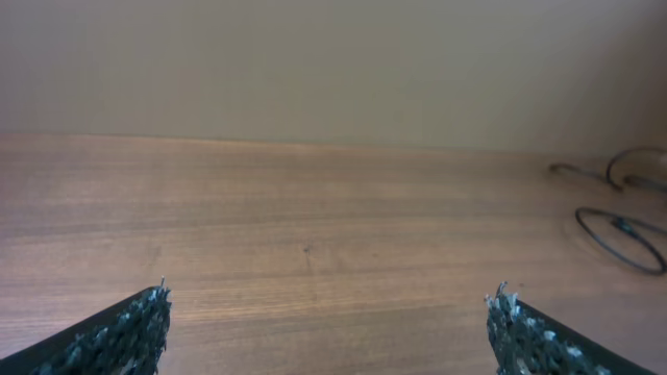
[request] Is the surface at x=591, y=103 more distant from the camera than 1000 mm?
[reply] No.
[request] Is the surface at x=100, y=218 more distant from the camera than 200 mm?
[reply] Yes.
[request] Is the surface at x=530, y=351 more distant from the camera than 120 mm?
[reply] No.
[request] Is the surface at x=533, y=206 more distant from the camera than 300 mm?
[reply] Yes.
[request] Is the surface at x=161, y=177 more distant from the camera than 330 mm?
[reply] Yes.
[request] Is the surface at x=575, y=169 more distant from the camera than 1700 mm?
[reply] No.
